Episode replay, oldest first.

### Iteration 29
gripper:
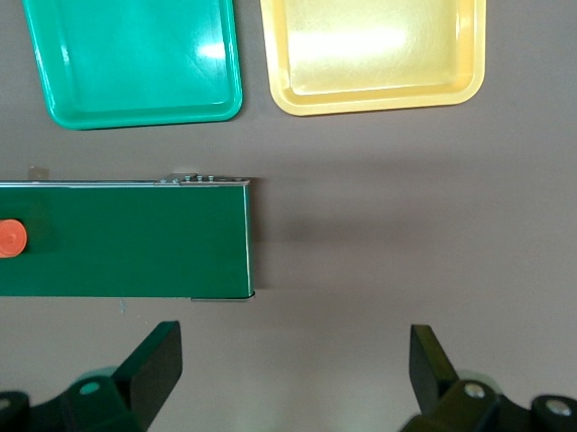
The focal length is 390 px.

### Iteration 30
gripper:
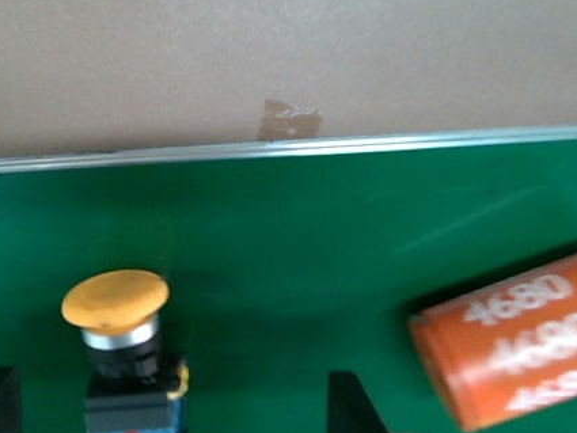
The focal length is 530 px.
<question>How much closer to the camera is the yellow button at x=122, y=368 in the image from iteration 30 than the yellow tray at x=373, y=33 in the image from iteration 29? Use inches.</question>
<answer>11.8 in.</answer>
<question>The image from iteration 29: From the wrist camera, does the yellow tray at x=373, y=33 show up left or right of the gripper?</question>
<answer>Right.</answer>
